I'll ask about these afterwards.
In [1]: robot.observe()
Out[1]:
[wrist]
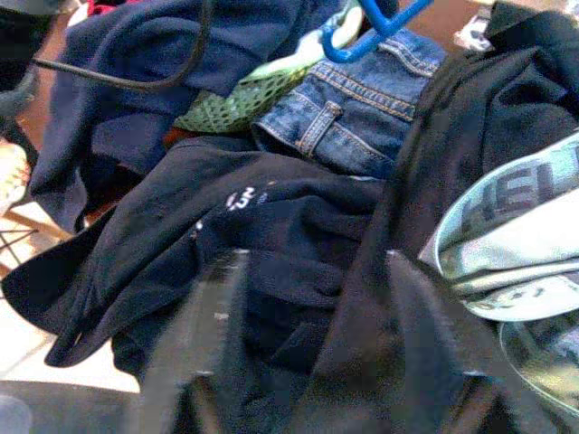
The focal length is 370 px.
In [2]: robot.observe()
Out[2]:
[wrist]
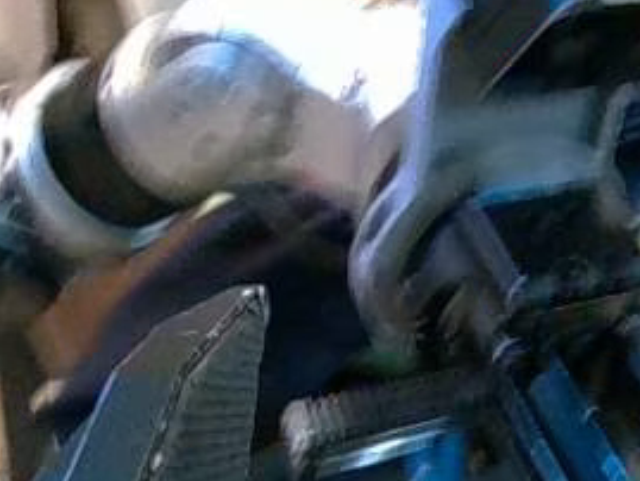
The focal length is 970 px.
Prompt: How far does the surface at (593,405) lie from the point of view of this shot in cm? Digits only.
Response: 19.6

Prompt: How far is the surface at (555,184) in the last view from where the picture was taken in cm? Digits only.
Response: 21.0

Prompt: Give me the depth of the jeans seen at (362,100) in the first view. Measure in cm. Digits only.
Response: 24.8

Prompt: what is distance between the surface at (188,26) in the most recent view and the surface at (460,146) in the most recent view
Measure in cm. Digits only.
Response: 13.3

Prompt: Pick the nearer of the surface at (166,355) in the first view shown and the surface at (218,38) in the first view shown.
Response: surface at (166,355) in the first view shown

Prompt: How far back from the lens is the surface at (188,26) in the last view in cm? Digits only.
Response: 30.3

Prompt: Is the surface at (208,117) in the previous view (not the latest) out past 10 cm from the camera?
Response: Yep.

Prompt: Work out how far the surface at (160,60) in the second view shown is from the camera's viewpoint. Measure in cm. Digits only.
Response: 31.0

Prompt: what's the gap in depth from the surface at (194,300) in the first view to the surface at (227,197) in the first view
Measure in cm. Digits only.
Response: 13.6

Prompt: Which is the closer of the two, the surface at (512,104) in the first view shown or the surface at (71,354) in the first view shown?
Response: surface at (512,104) in the first view shown

